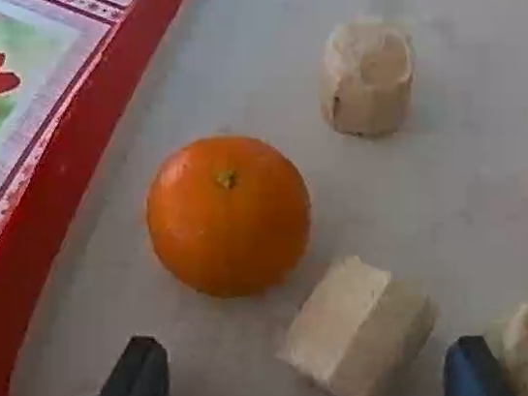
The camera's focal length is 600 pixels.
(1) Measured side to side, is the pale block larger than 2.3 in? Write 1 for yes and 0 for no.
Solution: 0
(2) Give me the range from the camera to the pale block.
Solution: About 4.5 in from the camera.
